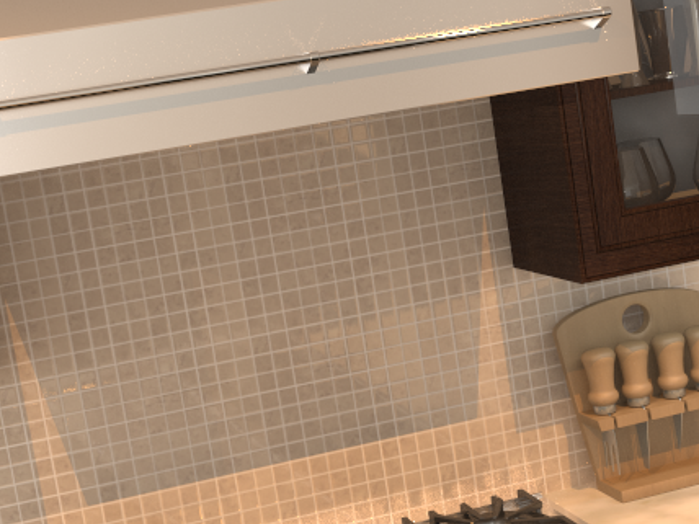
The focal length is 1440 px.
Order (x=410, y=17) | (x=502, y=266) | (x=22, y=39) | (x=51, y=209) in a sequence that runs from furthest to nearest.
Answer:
(x=502, y=266)
(x=51, y=209)
(x=410, y=17)
(x=22, y=39)

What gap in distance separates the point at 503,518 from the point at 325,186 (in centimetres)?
66

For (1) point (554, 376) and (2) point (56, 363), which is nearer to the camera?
(2) point (56, 363)

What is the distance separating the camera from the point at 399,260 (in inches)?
101

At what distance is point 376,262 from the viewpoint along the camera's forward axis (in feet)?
8.34

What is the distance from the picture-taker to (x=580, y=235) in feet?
7.62

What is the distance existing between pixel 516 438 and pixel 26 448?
88cm

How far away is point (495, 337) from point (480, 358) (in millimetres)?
47

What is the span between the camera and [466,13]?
6.30ft

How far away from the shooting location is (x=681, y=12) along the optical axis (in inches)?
92.1

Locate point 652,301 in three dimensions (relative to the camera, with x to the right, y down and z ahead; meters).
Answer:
(0.55, 0.07, 2.62)

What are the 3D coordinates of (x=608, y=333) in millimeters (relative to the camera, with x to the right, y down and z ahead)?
(468, 130, 2605)

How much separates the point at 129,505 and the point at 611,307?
3.03 feet

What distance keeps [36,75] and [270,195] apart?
0.75 m

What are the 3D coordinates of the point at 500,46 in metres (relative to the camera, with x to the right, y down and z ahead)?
(0.20, -0.29, 1.94)

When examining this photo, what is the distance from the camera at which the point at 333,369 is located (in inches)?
100.0

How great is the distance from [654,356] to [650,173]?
431 mm

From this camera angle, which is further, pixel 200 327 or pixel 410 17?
pixel 200 327

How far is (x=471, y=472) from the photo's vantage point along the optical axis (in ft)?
8.61

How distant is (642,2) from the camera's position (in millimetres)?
2318

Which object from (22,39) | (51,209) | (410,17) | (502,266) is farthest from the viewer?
(502,266)

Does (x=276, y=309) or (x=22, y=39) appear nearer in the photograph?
(x=22, y=39)

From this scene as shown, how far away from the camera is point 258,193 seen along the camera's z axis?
248 cm
